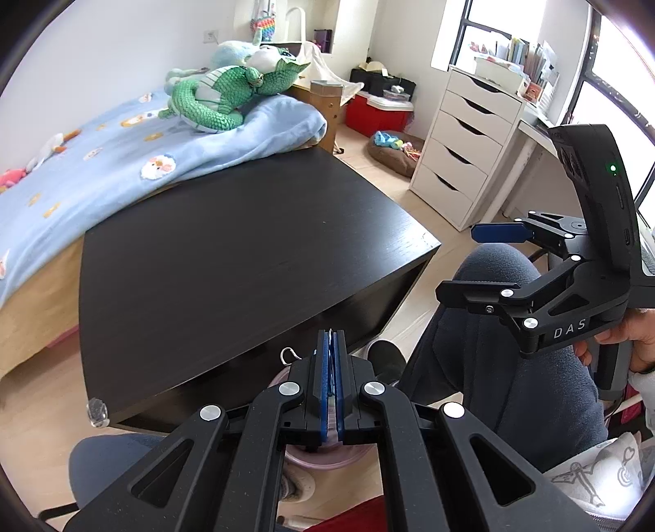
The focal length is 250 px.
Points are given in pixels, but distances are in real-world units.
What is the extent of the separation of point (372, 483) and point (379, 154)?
1.483 m

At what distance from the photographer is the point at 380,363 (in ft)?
1.988

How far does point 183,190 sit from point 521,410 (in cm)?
61.2

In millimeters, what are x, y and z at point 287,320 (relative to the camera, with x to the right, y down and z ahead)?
(-50, 51, 291)

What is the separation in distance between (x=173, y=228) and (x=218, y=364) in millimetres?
251

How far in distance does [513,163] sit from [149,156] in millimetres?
1199

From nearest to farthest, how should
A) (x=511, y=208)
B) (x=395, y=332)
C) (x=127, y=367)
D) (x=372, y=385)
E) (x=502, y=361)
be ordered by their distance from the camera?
(x=372, y=385), (x=502, y=361), (x=127, y=367), (x=395, y=332), (x=511, y=208)

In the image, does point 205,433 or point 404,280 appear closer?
point 205,433

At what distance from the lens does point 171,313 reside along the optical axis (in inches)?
10.71

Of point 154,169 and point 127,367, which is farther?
point 154,169

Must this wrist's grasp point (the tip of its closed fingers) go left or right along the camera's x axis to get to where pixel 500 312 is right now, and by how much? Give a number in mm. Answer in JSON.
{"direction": "right", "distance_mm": 89}

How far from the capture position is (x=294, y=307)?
0.989 feet

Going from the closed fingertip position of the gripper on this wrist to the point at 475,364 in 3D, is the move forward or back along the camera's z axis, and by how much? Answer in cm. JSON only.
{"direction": "forward", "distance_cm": 9.3}

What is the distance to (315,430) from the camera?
0.217 feet

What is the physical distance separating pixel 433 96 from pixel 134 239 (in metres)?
1.802

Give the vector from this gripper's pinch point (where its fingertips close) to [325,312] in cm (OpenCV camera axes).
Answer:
(-0.6, 0.8, 17.9)

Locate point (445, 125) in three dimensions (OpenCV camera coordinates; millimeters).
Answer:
(486, -644, 845)

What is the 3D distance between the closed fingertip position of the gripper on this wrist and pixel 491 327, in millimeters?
180

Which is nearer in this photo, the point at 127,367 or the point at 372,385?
the point at 372,385

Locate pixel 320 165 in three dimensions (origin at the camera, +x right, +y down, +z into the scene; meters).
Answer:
(-0.022, -0.245, 0.513)

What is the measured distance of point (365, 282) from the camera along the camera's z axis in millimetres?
337

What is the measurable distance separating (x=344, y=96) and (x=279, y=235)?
111.1 cm

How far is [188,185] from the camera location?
0.430 meters

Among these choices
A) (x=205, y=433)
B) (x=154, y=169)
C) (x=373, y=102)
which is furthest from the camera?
(x=373, y=102)

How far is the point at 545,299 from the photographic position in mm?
97

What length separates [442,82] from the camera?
1.157 meters

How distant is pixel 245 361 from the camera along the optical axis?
27.4cm
